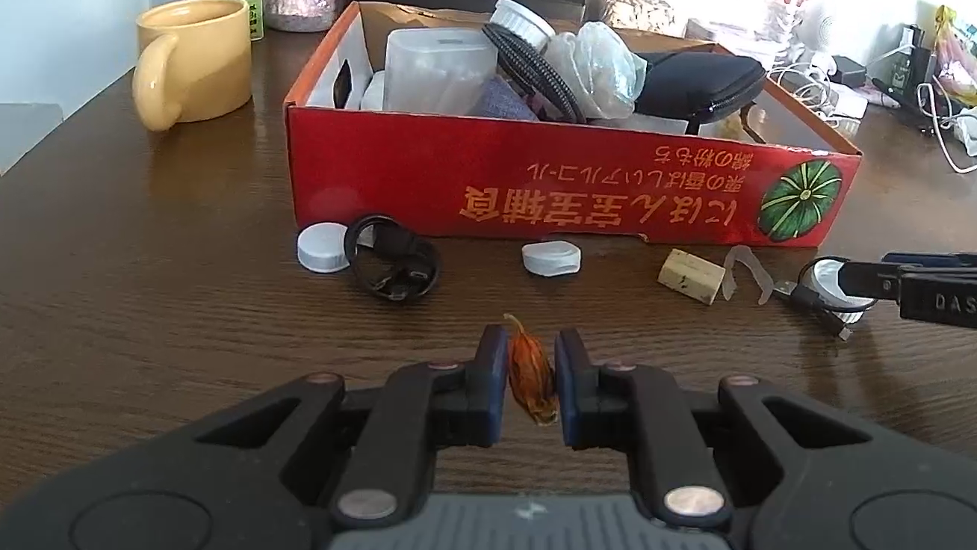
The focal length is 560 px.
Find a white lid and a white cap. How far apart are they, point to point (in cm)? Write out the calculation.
White lid: at (546, 259), depth ≈ 26.7 cm
White cap: at (322, 242), depth ≈ 25.4 cm
Offset in the image plane ≈ 10.8 cm
Depth offset = 26.7 − 25.4 = 1.3 cm
Distance = √(offset in the image plane² + depth offset²) = √(10.8² + 1.3²) = 10.9 cm
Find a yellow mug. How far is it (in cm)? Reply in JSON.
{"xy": [193, 47], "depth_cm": 33.2}
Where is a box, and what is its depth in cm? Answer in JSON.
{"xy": [443, 175], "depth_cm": 26.6}
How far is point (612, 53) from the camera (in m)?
0.322
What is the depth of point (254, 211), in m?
0.285
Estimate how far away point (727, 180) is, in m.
0.293
